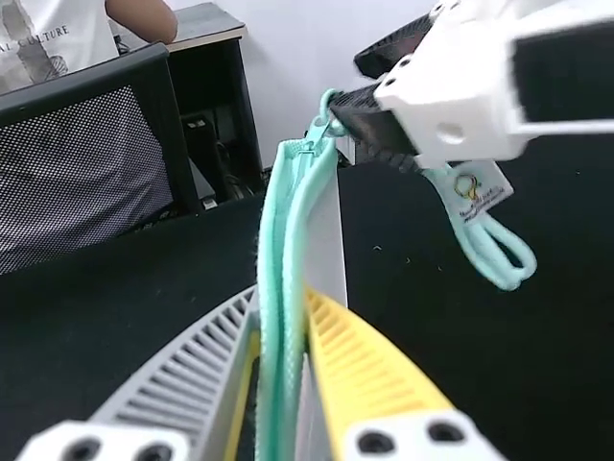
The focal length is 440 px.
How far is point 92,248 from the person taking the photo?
42.7cm

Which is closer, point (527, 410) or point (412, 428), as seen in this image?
point (412, 428)

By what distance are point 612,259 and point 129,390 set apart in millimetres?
393

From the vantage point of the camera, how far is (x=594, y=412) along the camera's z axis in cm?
27.0

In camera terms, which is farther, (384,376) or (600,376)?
(600,376)

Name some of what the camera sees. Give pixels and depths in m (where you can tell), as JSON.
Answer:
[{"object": "slider", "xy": [309, 147]}, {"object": "teal strap", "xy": [494, 245]}, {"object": "teal zip", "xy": [289, 241]}, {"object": "white wall", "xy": [317, 38], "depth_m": 1.437}]

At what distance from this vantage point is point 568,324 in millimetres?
315

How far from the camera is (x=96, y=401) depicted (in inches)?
12.18

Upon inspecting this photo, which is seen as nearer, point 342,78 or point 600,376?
point 600,376

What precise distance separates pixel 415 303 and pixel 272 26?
1257 mm

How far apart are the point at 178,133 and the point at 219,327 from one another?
57.1 cm

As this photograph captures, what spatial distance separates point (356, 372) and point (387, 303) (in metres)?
0.261

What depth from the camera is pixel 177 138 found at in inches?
25.10

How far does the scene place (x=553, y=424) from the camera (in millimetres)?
267

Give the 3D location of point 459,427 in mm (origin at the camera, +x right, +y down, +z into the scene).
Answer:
(27, 33, 72)

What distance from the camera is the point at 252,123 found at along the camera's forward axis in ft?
4.822

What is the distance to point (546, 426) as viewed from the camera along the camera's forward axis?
0.874 ft

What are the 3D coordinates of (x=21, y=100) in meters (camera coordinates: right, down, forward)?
(-0.318, -0.143, 0.504)
